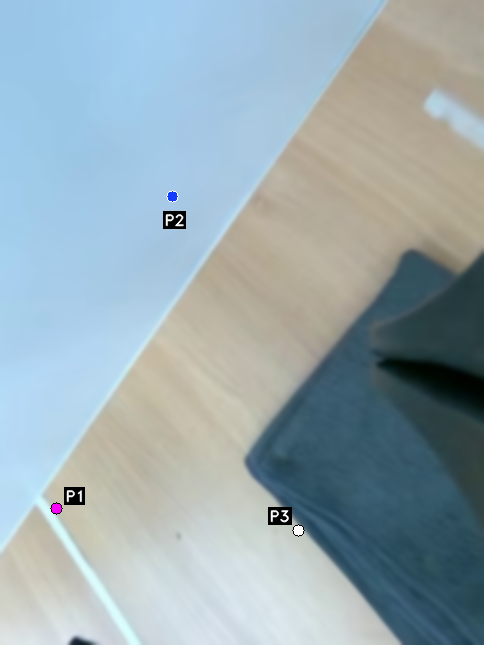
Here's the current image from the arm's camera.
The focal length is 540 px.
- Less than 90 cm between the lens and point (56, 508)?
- Yes
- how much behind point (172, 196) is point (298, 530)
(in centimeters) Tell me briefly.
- Point (298, 530) is farther by 5.5 cm.
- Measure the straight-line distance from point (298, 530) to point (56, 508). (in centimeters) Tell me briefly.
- Estimated: 23.9 cm.
